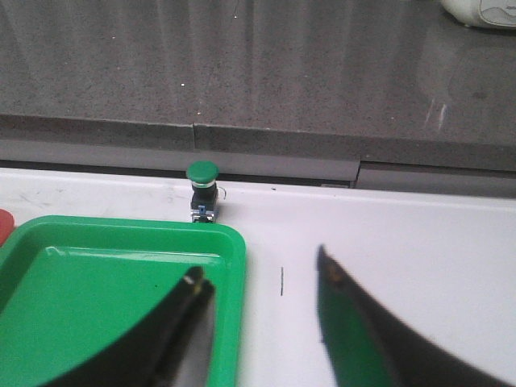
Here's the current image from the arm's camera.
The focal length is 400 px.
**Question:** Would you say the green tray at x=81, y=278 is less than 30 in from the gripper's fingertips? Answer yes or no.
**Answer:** Yes.

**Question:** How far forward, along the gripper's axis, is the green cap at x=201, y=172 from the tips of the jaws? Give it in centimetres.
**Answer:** 34.4 cm.

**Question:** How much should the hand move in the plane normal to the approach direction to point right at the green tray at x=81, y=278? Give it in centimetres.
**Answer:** 19.4 cm left, then 17.8 cm down.

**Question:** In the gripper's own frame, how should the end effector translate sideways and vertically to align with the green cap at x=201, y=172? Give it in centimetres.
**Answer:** 6.9 cm left, then 8.1 cm down.

